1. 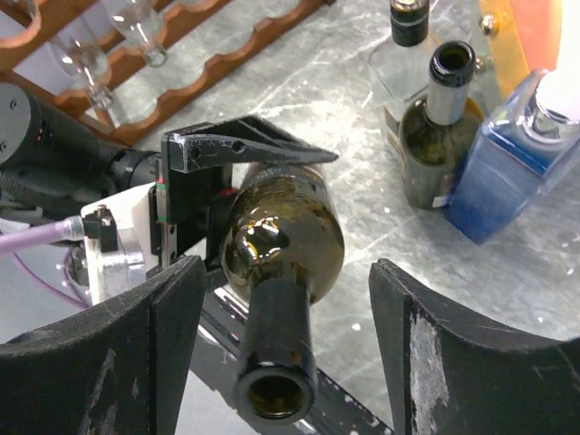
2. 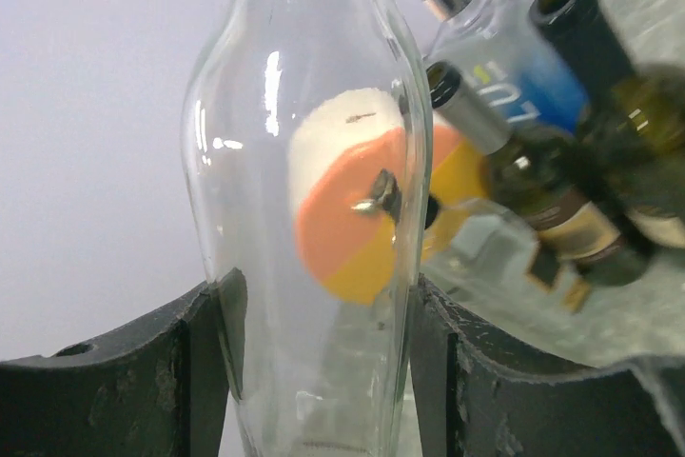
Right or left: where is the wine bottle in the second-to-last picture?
Right.
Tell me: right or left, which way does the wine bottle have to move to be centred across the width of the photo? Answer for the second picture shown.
Left.
